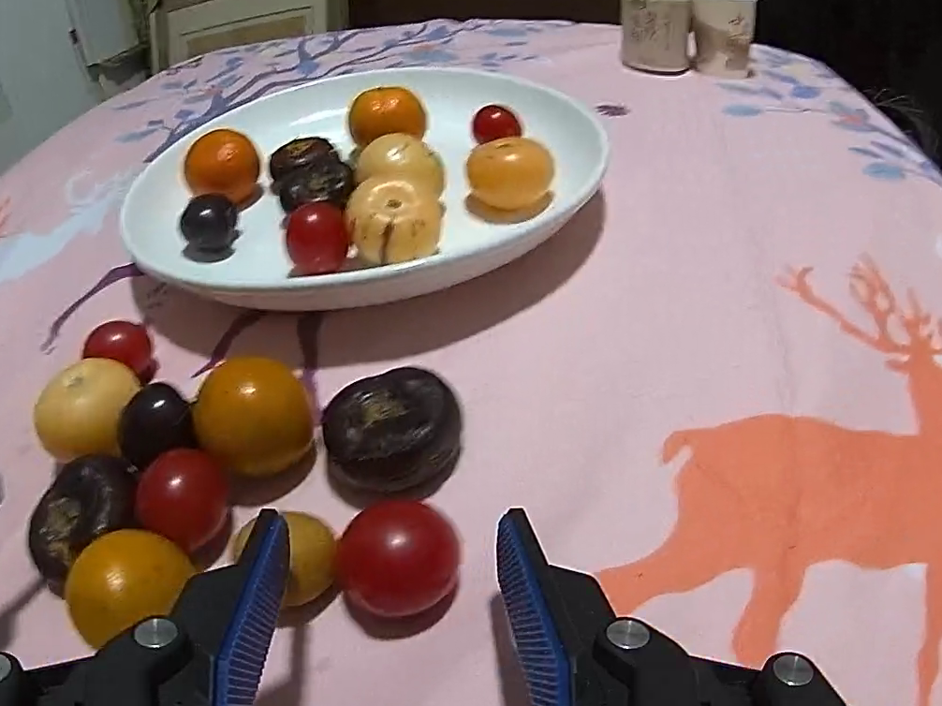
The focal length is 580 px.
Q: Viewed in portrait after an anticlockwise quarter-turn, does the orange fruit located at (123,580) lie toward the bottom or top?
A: bottom
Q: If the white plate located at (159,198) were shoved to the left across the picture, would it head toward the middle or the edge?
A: the edge
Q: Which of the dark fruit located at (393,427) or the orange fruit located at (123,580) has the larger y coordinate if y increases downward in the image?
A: the orange fruit
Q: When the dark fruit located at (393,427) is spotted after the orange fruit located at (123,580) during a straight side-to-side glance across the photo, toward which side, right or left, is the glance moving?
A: right
